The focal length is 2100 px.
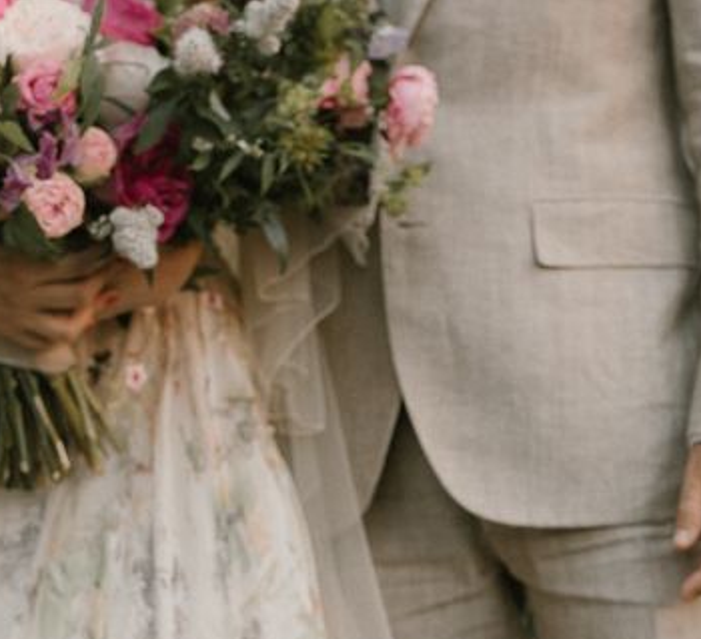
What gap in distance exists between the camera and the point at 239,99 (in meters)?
2.53

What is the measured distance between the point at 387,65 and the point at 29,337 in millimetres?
580

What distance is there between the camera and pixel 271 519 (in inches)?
110

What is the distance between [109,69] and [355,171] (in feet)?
1.13

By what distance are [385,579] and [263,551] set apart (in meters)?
0.26

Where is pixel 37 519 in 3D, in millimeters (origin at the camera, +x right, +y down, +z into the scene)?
(-414, 265, 2768)

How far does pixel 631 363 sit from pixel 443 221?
32cm

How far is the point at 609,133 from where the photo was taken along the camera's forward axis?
283 cm

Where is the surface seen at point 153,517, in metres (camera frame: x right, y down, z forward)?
(-0.26, 0.26, 2.76)

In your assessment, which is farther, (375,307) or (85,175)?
(375,307)

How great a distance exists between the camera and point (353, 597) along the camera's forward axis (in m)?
2.89

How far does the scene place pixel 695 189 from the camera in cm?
286

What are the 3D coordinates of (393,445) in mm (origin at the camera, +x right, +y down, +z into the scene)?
(61, 178, 2949)

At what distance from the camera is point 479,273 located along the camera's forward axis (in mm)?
2815

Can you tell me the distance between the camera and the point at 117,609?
2.71 metres

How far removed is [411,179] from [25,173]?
0.52m

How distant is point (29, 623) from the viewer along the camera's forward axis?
270 centimetres

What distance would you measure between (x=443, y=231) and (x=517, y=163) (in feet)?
0.45

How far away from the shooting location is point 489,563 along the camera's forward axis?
2945mm
